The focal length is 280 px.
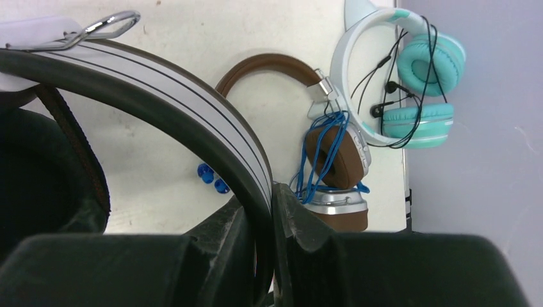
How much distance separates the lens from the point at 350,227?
298 millimetres

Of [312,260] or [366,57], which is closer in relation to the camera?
[312,260]

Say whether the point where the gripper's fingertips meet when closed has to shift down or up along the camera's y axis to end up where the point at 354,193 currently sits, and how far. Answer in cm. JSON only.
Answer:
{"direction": "down", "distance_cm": 2.6}

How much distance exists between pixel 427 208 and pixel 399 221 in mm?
76

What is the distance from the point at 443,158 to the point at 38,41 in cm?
49.1

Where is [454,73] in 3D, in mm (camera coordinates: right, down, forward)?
(236, -102, 350)

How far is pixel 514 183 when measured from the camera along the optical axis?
357 millimetres

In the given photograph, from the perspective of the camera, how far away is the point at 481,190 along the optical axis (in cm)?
39.5

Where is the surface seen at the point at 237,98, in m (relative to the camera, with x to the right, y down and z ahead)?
(-0.034, -0.059, 0.301)

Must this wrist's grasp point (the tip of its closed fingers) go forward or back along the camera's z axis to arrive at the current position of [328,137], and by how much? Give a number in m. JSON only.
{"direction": "forward", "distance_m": 0.142}

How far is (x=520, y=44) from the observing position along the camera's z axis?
1.057 ft

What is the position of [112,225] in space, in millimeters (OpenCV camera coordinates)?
(-148, 68, 260)

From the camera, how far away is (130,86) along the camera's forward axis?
8.1cm

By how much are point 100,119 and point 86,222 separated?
0.131 metres

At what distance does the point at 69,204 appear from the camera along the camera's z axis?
0.146 metres

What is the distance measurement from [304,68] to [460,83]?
25.2 cm

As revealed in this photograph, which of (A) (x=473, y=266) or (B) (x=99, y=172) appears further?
(B) (x=99, y=172)

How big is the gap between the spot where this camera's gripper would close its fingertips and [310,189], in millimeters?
164

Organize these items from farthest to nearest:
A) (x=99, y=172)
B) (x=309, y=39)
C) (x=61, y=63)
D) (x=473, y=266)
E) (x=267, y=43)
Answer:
1. (x=309, y=39)
2. (x=267, y=43)
3. (x=99, y=172)
4. (x=61, y=63)
5. (x=473, y=266)

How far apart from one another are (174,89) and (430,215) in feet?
1.669

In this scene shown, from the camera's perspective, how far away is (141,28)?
25.4 centimetres

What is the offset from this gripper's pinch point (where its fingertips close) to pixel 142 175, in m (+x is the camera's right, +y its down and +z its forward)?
(-0.120, 0.003, 0.119)

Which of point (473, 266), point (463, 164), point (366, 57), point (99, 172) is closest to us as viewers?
point (473, 266)

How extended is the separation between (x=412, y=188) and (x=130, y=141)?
1.487 ft

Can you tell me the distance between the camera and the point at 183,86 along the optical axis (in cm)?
9.6

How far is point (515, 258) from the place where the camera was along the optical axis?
0.376m

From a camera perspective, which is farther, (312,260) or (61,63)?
(61,63)
